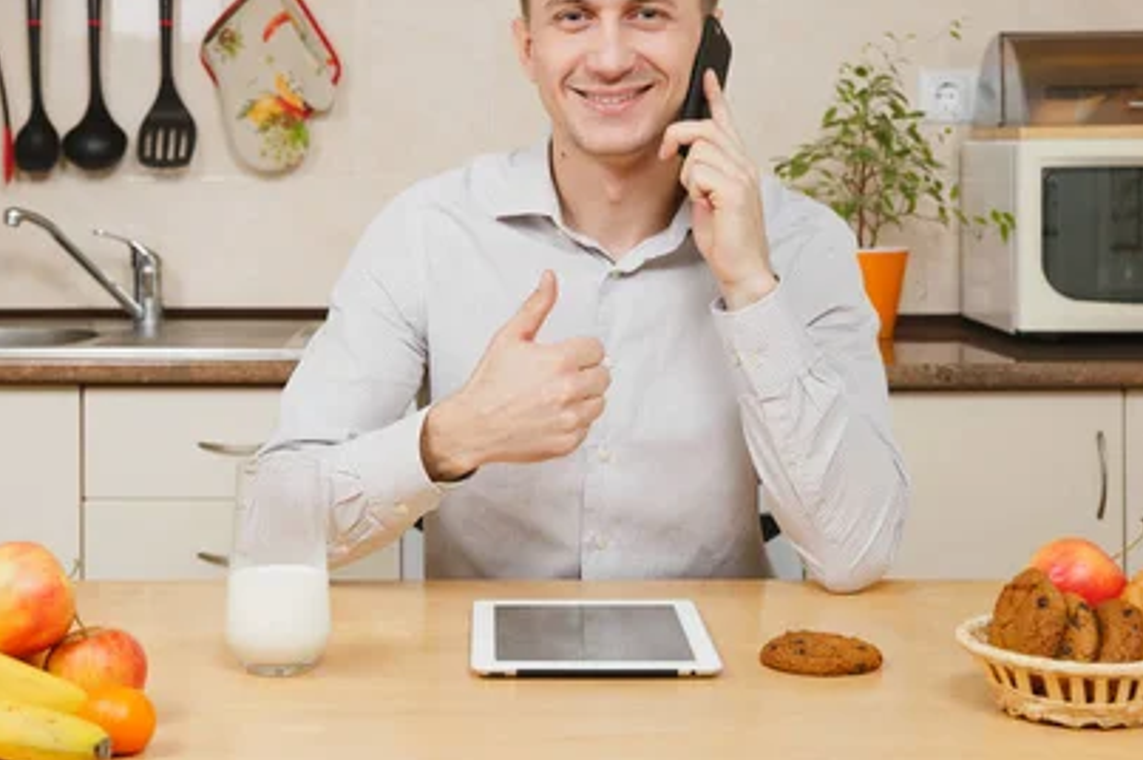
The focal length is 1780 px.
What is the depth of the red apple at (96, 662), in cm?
121.1
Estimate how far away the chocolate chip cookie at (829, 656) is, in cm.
130.4
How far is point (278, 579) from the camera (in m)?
1.290
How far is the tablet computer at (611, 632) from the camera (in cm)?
137.5
